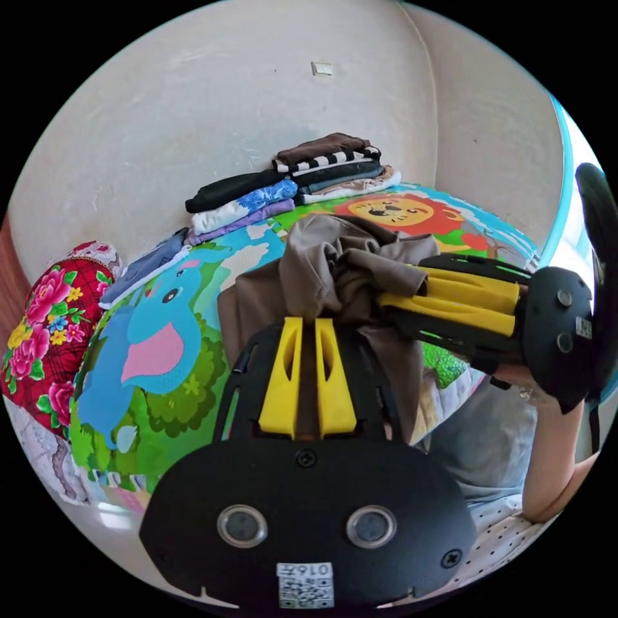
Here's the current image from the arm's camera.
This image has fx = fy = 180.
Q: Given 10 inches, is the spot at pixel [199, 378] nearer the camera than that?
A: Yes
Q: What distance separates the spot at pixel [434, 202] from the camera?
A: 17.3 inches
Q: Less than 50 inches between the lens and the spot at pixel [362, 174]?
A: Yes
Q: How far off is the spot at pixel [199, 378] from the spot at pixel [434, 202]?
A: 29.0 inches
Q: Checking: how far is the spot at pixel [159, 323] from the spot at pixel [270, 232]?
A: 13.2 inches
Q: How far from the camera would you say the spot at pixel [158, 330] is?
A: 10.3 inches
